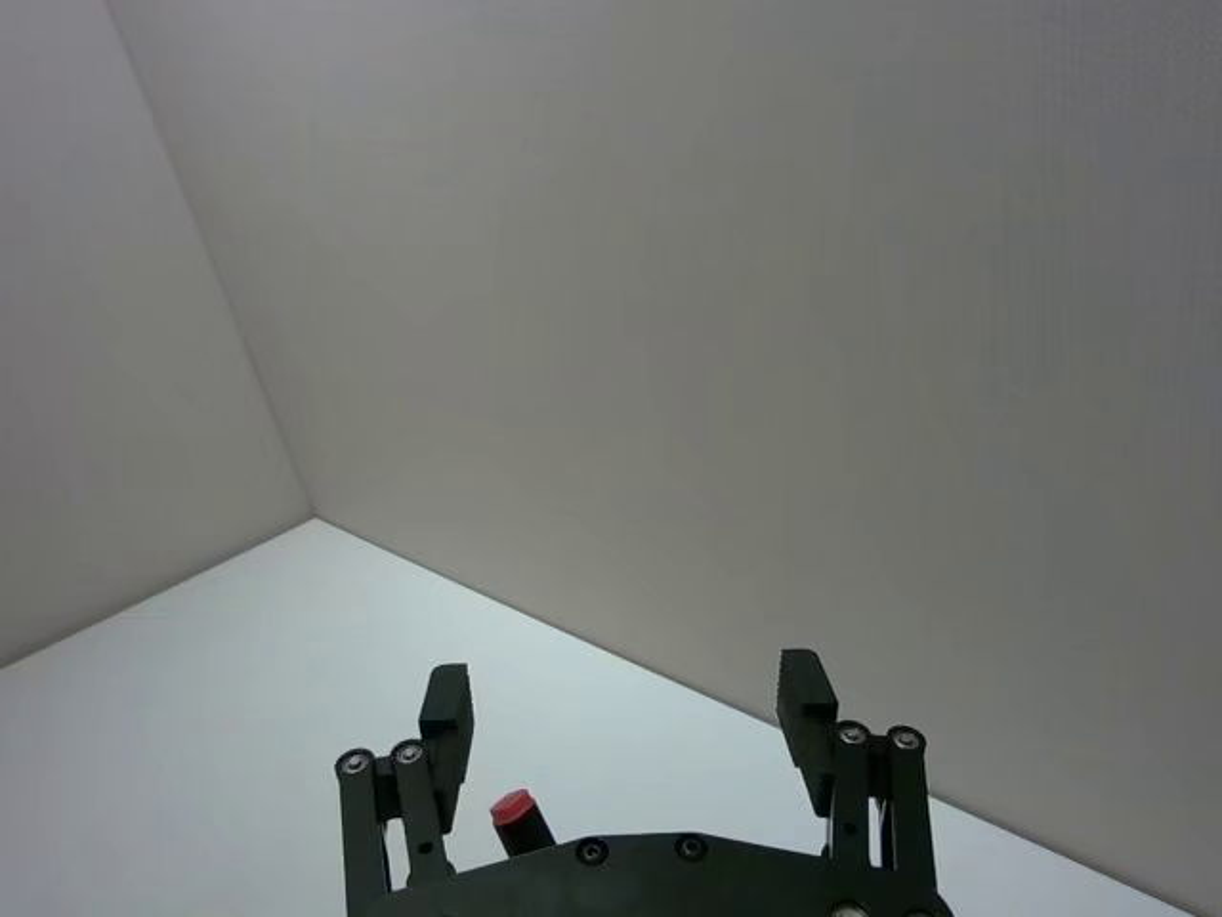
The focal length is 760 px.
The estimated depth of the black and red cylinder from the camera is 0.247 m.
